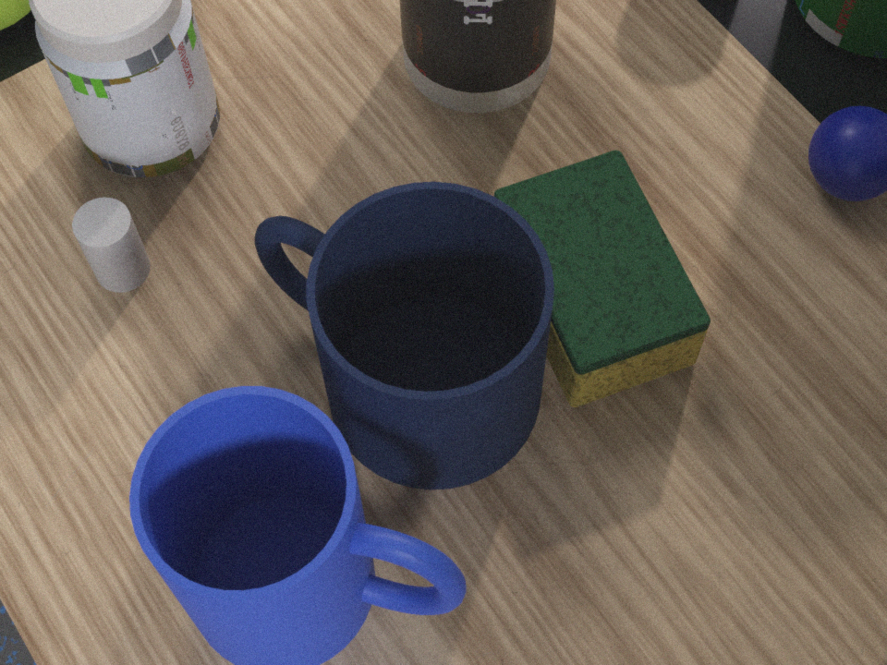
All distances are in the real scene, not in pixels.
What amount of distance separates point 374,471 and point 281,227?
0.10m

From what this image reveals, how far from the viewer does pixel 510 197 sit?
53.6 centimetres

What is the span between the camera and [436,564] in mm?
424

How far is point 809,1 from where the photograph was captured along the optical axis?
1.987 feet

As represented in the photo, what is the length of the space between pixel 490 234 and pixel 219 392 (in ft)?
0.41

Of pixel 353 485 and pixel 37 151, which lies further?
pixel 37 151

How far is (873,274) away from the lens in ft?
1.84

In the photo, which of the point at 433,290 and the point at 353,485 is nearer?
the point at 353,485

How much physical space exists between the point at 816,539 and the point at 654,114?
0.20 meters

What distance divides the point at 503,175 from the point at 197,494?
0.20 metres

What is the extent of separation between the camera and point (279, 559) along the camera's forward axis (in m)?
0.51

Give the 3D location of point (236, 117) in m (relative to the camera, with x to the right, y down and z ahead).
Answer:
(-0.093, -0.097, 0.602)

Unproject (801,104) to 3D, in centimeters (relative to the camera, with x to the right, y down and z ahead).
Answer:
(16.1, -10.2, 60.1)

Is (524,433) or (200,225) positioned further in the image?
(200,225)

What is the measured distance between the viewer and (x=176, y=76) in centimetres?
53.7

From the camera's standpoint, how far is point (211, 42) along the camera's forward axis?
621 millimetres

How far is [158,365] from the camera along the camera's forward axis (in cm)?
54.7
